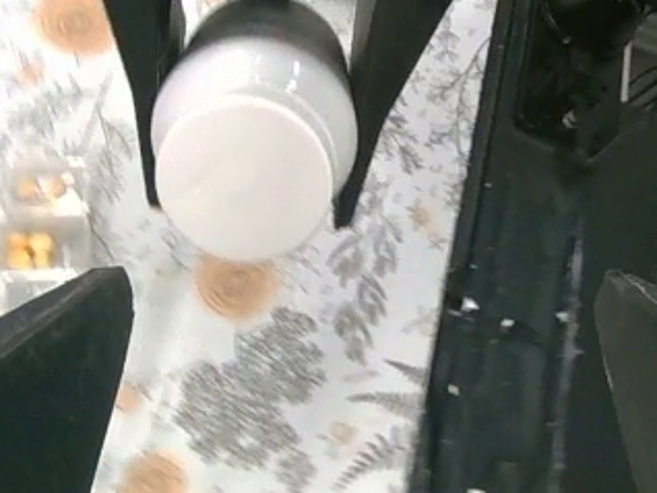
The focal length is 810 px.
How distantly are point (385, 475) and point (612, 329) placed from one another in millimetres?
274

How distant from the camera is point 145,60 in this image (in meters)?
0.208

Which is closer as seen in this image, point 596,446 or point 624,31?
point 596,446

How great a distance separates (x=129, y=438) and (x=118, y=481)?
1.9 cm

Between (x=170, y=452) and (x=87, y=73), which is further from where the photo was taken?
(x=87, y=73)

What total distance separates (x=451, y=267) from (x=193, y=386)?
15.4 centimetres

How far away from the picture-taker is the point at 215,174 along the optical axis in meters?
0.175

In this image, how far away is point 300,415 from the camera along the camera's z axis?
15.64 inches

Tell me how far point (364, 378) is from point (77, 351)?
0.294m

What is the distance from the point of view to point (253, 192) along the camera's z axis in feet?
0.581

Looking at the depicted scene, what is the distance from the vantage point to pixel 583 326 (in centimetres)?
45.3

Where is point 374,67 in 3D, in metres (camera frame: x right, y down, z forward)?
(0.012, -0.047, 0.209)

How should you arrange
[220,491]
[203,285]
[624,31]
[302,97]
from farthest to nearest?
[624,31] → [203,285] → [220,491] → [302,97]

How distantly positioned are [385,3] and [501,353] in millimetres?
281

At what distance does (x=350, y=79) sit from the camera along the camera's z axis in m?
0.229

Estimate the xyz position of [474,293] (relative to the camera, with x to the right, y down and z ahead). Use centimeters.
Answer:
(8.1, 2.6, 44.6)

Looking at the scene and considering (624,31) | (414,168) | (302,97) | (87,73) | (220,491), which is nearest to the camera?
(302,97)

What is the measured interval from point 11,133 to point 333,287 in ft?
0.595

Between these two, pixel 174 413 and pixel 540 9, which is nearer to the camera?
pixel 174 413

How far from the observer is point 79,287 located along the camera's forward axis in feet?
0.436

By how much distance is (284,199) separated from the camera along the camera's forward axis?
0.178 m

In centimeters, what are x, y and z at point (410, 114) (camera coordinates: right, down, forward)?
(4.9, -7.9, 47.8)

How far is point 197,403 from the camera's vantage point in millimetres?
388
